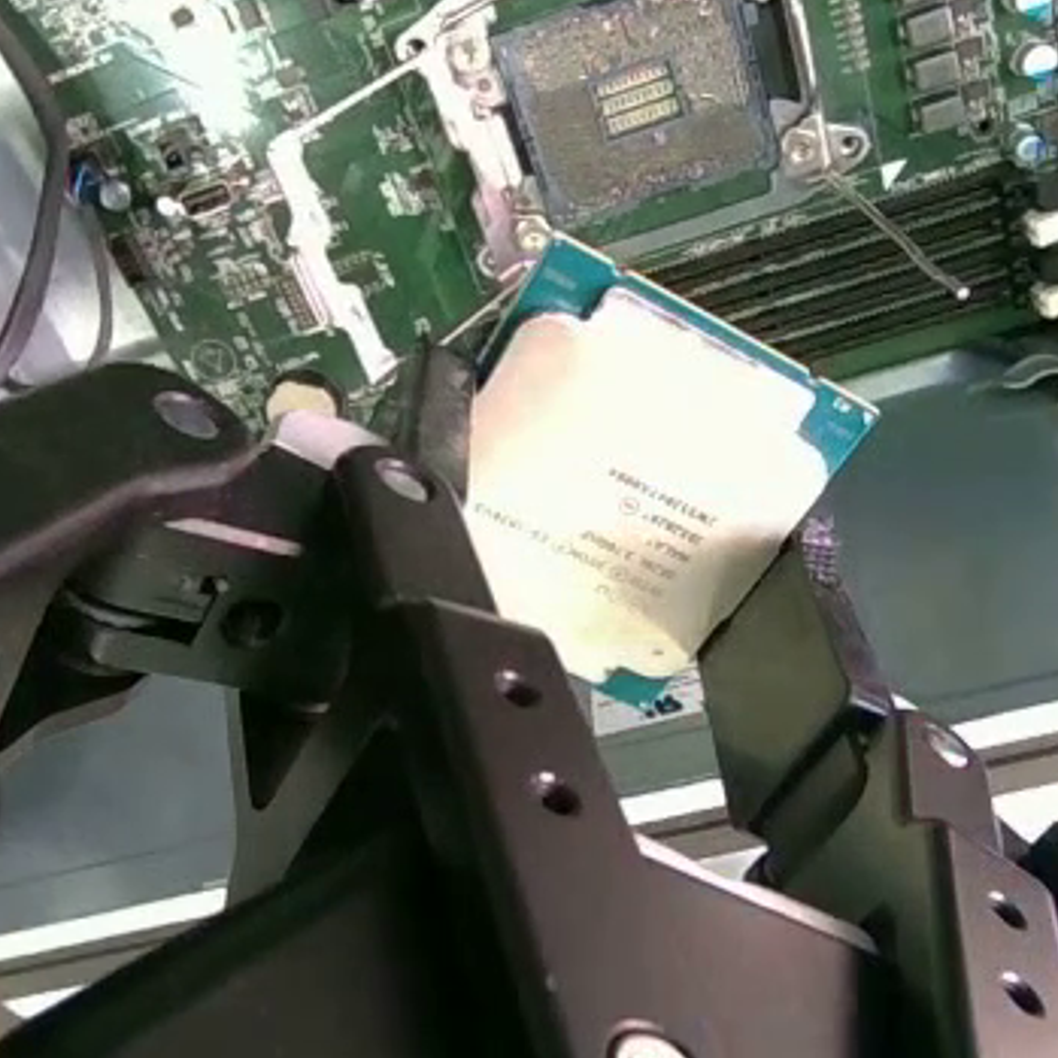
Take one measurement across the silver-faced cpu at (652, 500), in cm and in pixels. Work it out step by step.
True size ≈ 4.2 cm
Endpoints: (475, 397), (766, 566)
Size in the image = √((766 − 475)² + (566 − 397)²) = 337 px
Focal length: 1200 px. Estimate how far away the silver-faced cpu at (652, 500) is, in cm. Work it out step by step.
Depth = focal length × true size / size in the image = 1200 × 4.2 / 337 = 15.0 cm
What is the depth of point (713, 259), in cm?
31.3
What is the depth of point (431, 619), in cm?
9.0
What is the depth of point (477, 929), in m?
0.070
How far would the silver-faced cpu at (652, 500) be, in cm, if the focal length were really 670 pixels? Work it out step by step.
Depth = focal length × true size / size in the image = 670 × 4.2 / 337 = 8.4 cm
